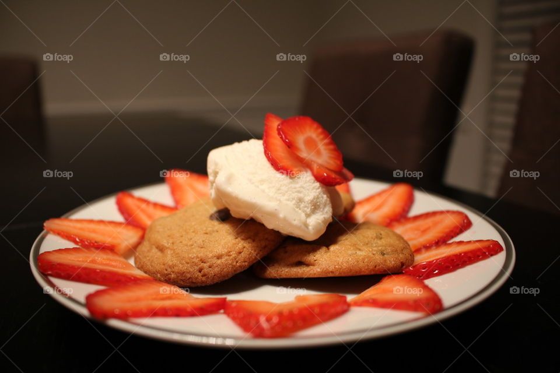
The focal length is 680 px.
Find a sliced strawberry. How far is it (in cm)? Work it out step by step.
Position in the image: (150, 301)
Edges: (86, 301), (224, 302)
Span in pixels = sqrt((224 - 86)^2 + (302 - 301)^2) = 138 px
Actual span ≈ 6.0 cm
Depth = focal length * actual span / span in pixels = 680 * 6.0 / 138 = 29.6 cm
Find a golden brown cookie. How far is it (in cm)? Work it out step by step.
Position in the image: (339, 253)
Edges: (252, 266), (409, 245)
Span in pixels = sqrt((409 - 252)^2 + (266 - 245)^2) = 158 px
Actual span ≈ 8.0 cm
Depth = focal length * actual span / span in pixels = 680 * 8.0 / 158 = 34.4 cm
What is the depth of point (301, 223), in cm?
34.6
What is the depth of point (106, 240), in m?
0.38
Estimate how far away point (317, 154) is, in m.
0.37
